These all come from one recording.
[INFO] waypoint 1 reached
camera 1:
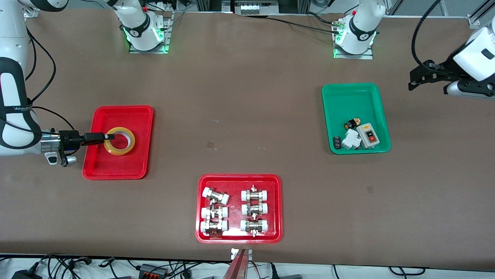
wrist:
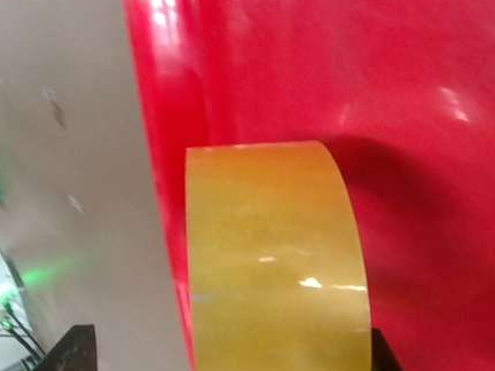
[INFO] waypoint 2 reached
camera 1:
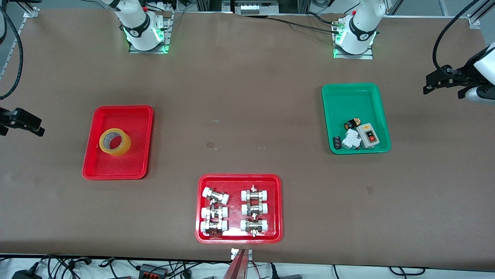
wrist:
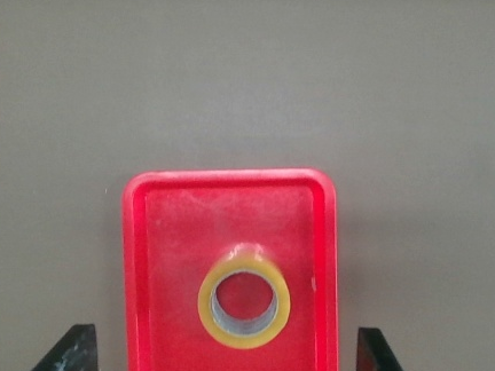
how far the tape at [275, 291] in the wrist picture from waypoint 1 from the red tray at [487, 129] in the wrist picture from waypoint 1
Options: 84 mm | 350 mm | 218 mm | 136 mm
84 mm
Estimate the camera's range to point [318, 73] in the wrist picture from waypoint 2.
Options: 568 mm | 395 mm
568 mm
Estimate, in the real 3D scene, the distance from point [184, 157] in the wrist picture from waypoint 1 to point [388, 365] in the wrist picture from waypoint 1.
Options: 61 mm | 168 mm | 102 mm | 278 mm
168 mm
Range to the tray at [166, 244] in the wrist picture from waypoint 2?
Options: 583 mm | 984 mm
583 mm
